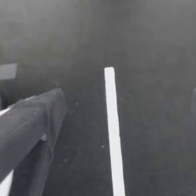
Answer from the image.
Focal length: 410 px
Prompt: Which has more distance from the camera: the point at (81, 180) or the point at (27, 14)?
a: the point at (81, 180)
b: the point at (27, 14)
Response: b

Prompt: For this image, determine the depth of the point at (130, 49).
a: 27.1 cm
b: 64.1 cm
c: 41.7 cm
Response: c

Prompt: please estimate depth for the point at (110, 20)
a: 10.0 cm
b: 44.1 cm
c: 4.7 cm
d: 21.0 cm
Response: b

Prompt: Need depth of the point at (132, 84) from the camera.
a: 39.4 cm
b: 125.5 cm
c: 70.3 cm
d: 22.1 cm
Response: a

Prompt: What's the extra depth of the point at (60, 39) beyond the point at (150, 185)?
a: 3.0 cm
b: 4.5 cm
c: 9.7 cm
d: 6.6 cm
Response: c

